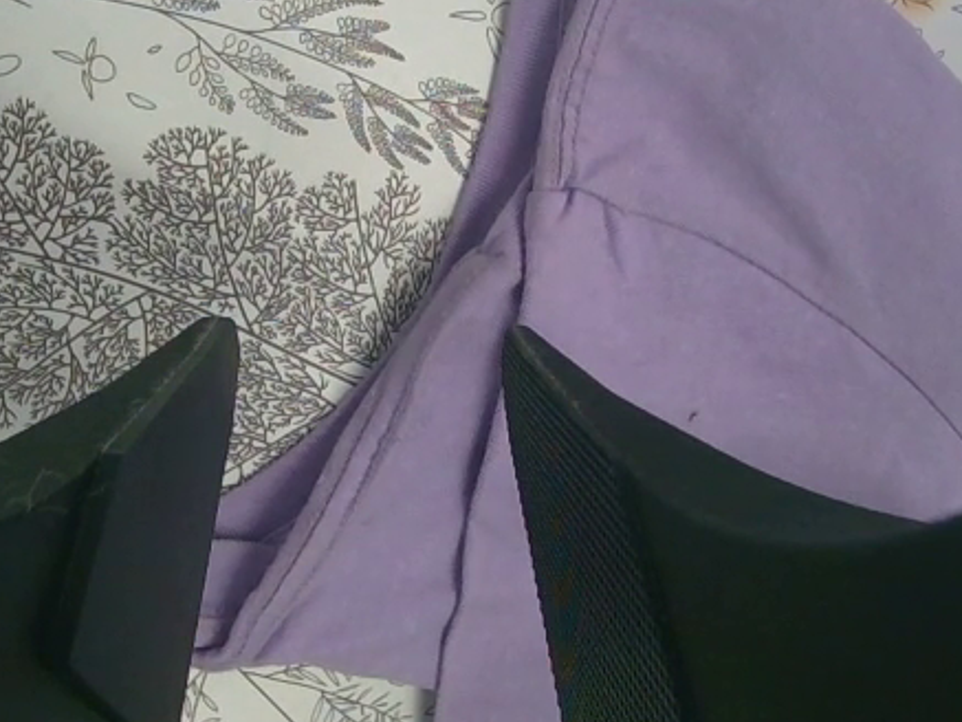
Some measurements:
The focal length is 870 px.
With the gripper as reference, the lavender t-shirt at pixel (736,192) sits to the right.
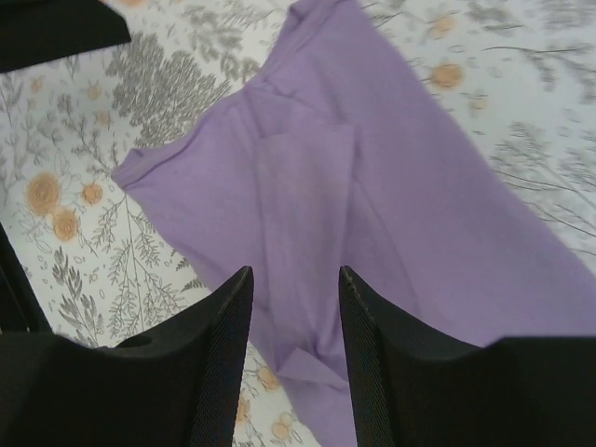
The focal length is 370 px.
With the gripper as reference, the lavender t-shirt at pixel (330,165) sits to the right.
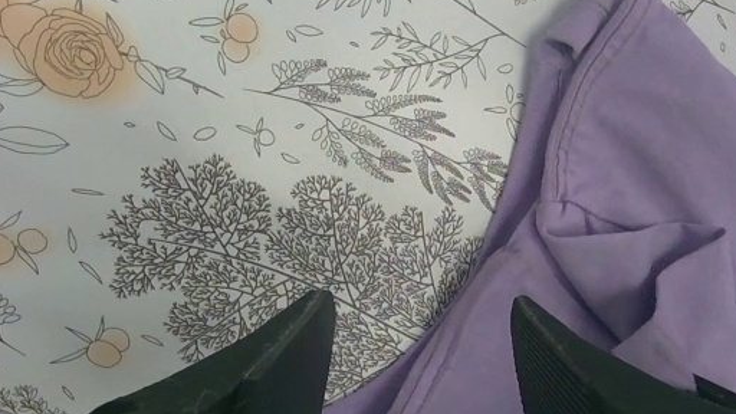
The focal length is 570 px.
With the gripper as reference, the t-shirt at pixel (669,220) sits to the right.
